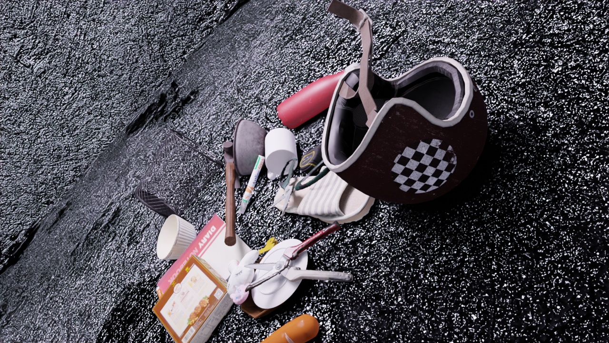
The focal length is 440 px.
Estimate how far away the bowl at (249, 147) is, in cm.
109.9
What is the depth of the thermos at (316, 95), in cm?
106.3
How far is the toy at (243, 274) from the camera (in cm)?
81.5
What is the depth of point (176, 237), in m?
1.083
